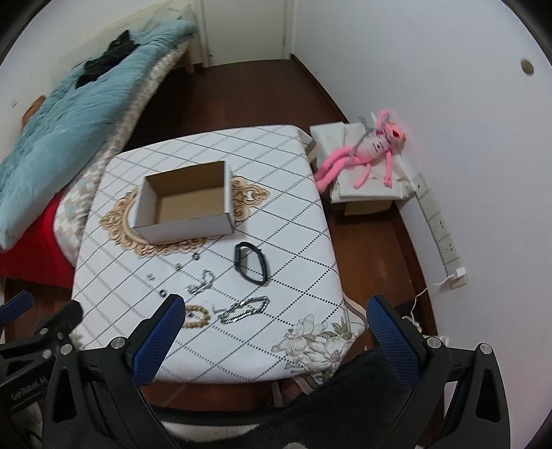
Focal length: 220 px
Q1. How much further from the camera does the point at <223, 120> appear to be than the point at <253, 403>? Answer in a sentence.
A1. The depth of the point at <223, 120> exceeds that of the point at <253, 403> by 69.3 cm.

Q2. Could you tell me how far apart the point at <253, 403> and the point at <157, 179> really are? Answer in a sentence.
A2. In the real scene, the point at <253, 403> and the point at <157, 179> are separated by 75.2 cm, point to point.

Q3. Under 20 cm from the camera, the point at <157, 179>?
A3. Nope.

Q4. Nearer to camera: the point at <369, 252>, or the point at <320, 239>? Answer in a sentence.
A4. Of the point at <369, 252> and the point at <320, 239>, nearest the camera position is the point at <320, 239>.

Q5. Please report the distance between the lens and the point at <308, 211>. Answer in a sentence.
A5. Along the camera's viewing axis, the point at <308, 211> is 41.3 cm out.

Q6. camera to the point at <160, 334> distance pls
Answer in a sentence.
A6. In this image, the depth of the point at <160, 334> is roughly 7.5 cm.

